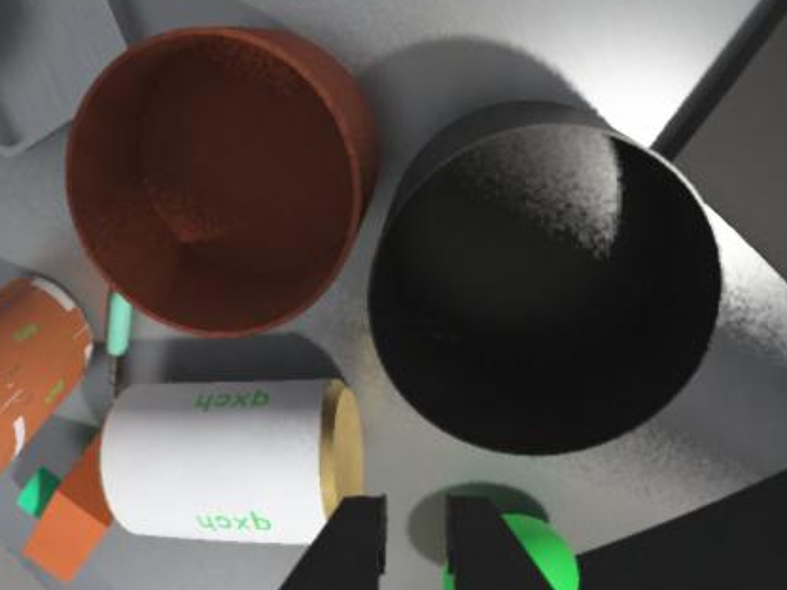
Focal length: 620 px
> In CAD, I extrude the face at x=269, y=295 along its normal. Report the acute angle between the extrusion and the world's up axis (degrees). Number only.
90
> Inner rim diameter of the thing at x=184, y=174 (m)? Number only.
0.105
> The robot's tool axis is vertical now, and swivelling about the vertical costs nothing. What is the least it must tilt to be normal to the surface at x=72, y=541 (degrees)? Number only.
0
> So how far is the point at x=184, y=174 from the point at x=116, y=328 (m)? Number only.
0.084
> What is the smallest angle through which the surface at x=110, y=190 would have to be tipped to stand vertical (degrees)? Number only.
0
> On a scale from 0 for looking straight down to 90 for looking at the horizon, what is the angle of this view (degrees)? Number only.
24
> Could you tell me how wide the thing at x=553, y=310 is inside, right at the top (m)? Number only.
0.118
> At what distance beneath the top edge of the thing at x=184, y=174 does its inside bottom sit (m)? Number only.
0.056
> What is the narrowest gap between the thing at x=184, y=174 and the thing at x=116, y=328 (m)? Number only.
0.035
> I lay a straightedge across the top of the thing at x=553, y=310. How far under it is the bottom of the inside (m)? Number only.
0.062
